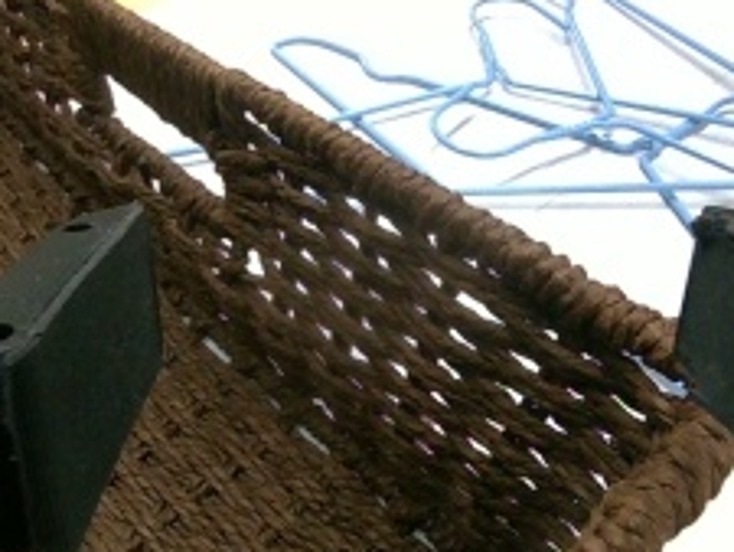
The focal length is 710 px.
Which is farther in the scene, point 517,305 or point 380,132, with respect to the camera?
point 380,132

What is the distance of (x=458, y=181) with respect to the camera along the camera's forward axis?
1.136 ft

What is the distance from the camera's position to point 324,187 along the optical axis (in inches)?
7.07

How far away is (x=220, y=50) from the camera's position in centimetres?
43.4

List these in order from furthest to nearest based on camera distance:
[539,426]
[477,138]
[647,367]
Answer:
[477,138] → [539,426] → [647,367]

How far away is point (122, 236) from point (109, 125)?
0.192 m

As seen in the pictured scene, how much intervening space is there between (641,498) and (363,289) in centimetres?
9.8

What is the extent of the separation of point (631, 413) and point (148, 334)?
0.286 ft

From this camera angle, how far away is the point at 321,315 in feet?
0.653

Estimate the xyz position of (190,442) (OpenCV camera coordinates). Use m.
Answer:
(-0.059, 0.056, 0.235)

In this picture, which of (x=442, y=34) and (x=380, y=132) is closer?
(x=380, y=132)

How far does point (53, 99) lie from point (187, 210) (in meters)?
0.098

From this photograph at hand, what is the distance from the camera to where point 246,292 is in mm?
225

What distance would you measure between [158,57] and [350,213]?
3.24 inches

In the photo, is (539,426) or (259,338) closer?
(539,426)

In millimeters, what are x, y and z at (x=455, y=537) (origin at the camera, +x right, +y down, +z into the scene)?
(26, 78, 207)

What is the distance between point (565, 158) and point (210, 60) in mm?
219

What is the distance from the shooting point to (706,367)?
0.094 metres

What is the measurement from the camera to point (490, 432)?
0.537ft

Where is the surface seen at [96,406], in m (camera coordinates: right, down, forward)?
(-0.032, 0.016, 0.084)

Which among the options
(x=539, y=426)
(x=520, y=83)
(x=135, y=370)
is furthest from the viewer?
(x=520, y=83)

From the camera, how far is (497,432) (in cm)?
16.2

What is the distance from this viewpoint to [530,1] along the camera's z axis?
48.7 centimetres
